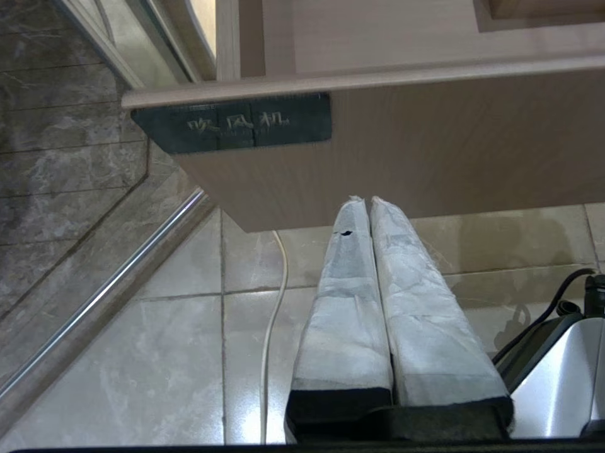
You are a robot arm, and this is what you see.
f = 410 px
How much distance separates the camera from the spot at (398, 172)? I need it in millimeters. A rough figure will do.
about 284 mm
How much distance separates the camera from the small dark label located at (233, 123)? I need it in millimeters. A rough figure will do.
about 218 mm
How much distance separates the camera from the spot at (510, 319)? I need it in millimeters. A rough figure will do.
about 588 mm
How much distance separates the camera from the spot at (169, 309)? I need it in millimeters. A rough figure will do.
about 623 mm
How much distance separates the camera from the spot at (224, 271)? I need it in millimeters. A rough figure will do.
about 638 mm
How much distance separates the camera from the spot at (64, 69)? I need it in millimeters. A rough figure will do.
about 735 mm
